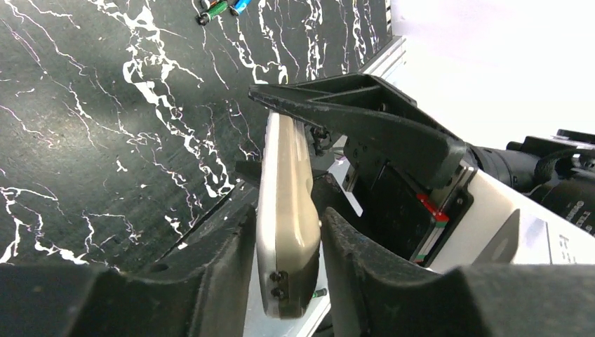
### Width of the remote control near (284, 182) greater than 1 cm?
yes

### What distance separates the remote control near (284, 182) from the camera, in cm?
12.4 cm

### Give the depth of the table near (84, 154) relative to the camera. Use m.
0.290 m

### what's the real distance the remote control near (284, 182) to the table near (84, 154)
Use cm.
25.8 cm

